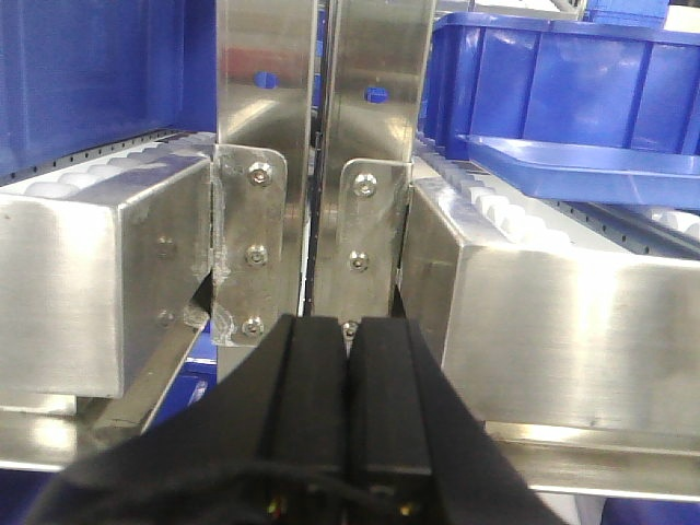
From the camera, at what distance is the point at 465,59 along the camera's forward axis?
25.81 inches

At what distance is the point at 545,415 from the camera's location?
0.200 m

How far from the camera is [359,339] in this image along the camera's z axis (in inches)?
3.89

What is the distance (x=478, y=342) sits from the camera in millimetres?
190

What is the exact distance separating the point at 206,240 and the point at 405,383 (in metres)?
0.237

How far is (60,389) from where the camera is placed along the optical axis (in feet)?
0.619

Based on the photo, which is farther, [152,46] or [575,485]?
[152,46]

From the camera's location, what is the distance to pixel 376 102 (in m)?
0.282

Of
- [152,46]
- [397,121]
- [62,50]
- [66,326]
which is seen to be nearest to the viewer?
[66,326]

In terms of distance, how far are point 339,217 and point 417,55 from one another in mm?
94

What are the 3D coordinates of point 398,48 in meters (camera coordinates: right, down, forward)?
(0.031, -0.095, 0.271)

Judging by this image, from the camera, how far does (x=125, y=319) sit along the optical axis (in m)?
0.187

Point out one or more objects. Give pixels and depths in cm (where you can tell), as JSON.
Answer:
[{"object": "tray", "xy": [591, 168]}, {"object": "shelf lip", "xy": [569, 317], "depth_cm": 19.1}]

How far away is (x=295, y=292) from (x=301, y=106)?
0.109 meters

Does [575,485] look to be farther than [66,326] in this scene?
Yes

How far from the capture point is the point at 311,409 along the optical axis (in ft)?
0.266

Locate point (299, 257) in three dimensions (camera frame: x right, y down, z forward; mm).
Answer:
(-22, 11, 311)

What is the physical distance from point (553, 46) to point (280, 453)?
0.691 meters
